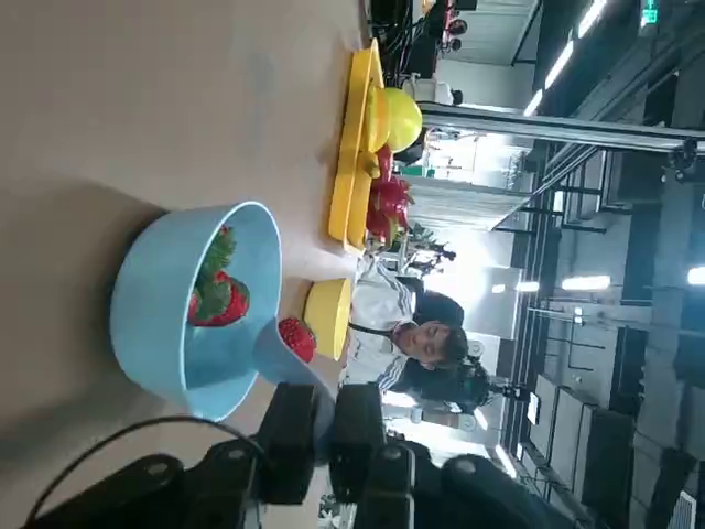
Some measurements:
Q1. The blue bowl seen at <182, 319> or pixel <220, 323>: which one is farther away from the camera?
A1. I think pixel <220, 323>.

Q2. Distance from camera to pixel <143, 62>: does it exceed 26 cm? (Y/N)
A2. N

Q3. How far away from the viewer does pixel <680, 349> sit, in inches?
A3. About 146.8 in from the camera.

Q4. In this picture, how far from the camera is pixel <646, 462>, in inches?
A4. Depth: 161.2 in.

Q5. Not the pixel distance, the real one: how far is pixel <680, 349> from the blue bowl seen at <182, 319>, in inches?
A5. I get 183.6 in.

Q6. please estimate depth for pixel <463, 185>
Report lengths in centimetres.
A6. Around 575.8 cm.

